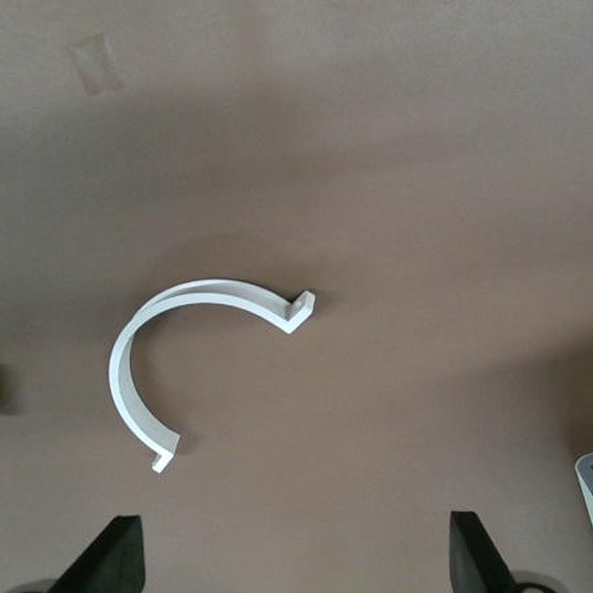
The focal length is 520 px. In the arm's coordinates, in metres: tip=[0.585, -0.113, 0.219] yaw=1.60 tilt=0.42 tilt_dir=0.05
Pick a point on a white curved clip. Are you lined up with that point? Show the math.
White curved clip: at (242, 295)
Where the gripper would land: (312, 259)
Offset right in the picture ≈ -0.048 m
Offset up in the picture ≈ -0.020 m
Picture right, in the arm's axes = (cos(yaw), sin(yaw)) = (cos(1.60), sin(1.60)) = (-0.029, 1.000)
Picture up, in the arm's axes = (-sin(yaw), cos(yaw)) = (-1.000, -0.029)
Move = offset right × picture right + offset up × picture up = -0.048 × (-0.029, 1.000) + (-0.020) × (-1.000, -0.029) = (0.021, -0.047) m
New position = tip + move = (0.585, -0.113) + (0.021, -0.047) = (0.606, -0.160) m
Distance to move = √(0.021² + (-0.047)²) = 0.051 m
Lined up (within 0.02 m)? 0.051 ≥ 0.02, so no
